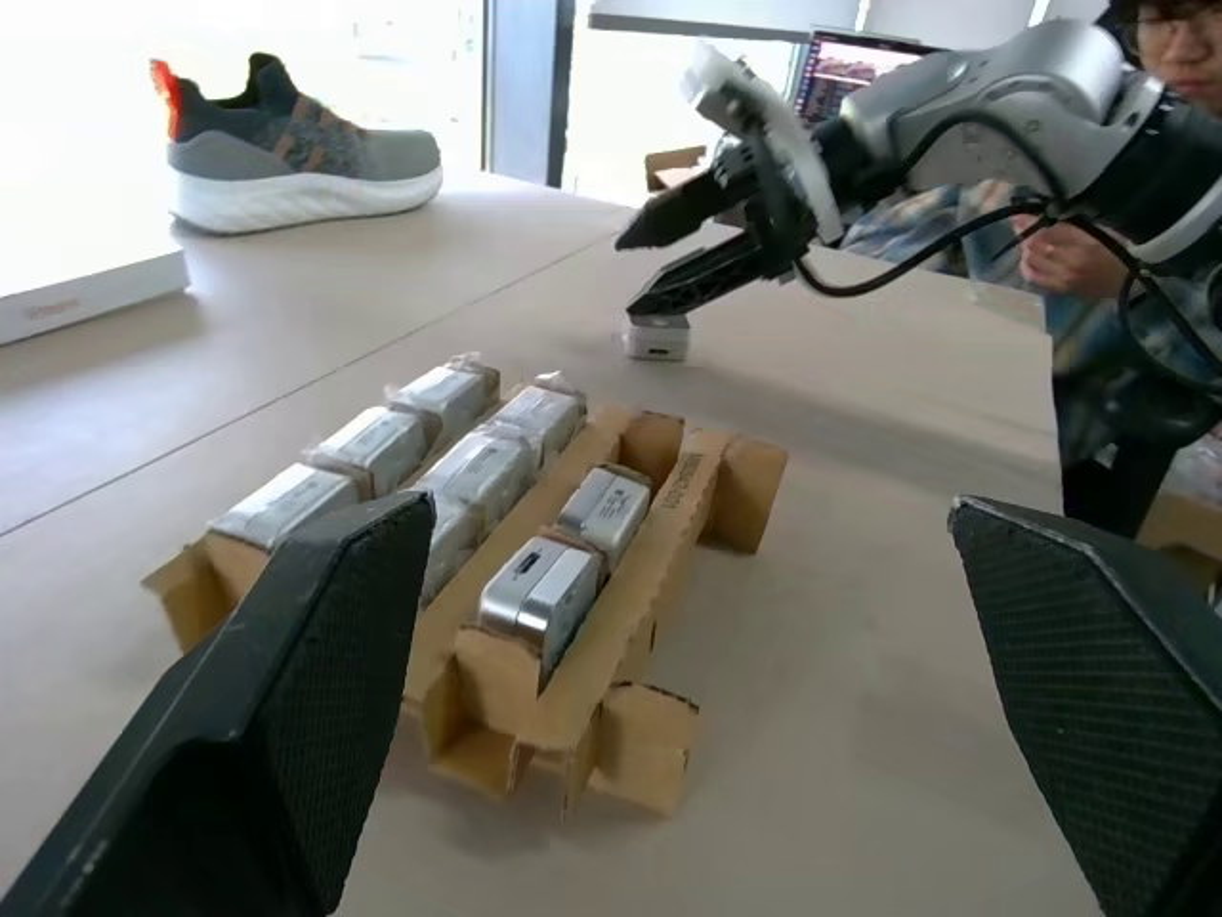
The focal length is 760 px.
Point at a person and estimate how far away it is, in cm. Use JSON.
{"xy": [1188, 50], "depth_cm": 89.5}
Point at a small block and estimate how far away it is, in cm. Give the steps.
Location: (657, 341)
Edges: (623, 339), (688, 339)
Size in the image = 688 − 623 = 65 px
Real size ≈ 4.0 cm
Depth = focal length × real size / size in the image = 760 × 4.0 / 65 = 46.8 cm
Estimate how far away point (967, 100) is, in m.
0.326
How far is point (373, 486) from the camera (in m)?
0.267
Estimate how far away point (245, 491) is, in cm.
31.0
